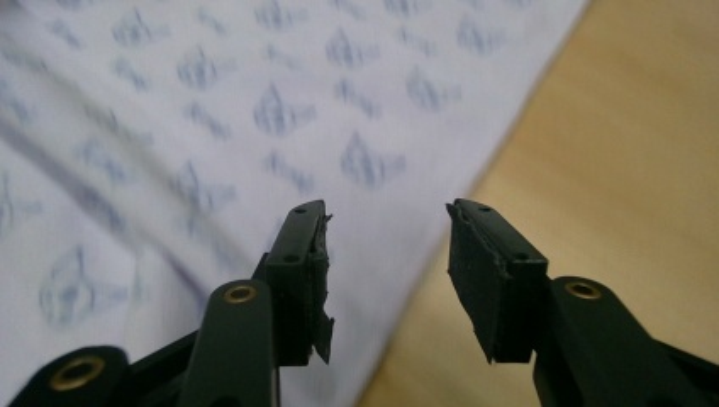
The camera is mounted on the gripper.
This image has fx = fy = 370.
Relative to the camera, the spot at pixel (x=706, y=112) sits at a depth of 21cm.
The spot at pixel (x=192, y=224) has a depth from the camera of 17cm.
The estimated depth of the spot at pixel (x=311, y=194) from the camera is 18cm.
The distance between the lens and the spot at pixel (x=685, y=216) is 19cm.
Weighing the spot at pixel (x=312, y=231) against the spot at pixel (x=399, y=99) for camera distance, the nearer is the spot at pixel (x=312, y=231).
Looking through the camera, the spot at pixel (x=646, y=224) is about 18cm away.
